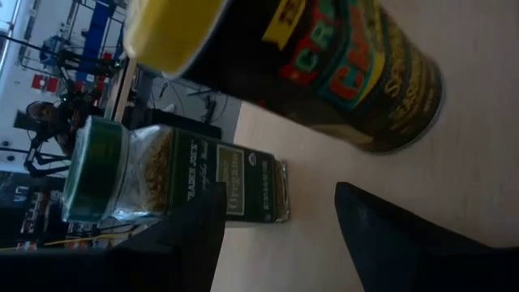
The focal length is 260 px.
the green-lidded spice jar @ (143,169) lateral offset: Left by 57 millimetres
